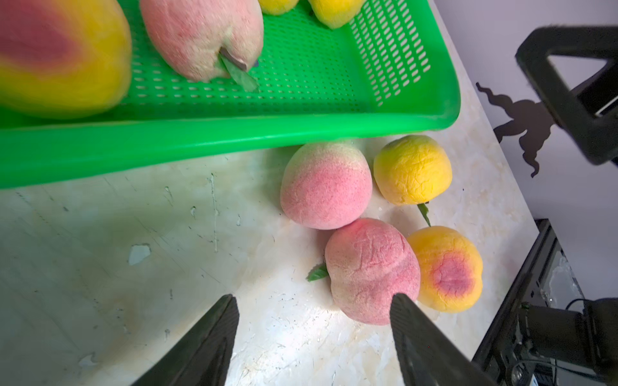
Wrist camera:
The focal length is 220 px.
Sideways, where's the bright green perforated plastic basket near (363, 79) compared to the fingertips in mm? A rough figure will do. Right: 72 mm.
Which is closest to the pincers, the blushed yellow-orange peach near (447, 253) or the larger pink peach near (372, 264)? The larger pink peach.
In the wrist-mounted camera's picture, how far above or below the tool's aim does the bright green perforated plastic basket appear in mm? A rough figure will do. Up: 76 mm.
What's the approach distance from the fingertips to the bright green perforated plastic basket in mm? A rough figure will do. 261 mm.
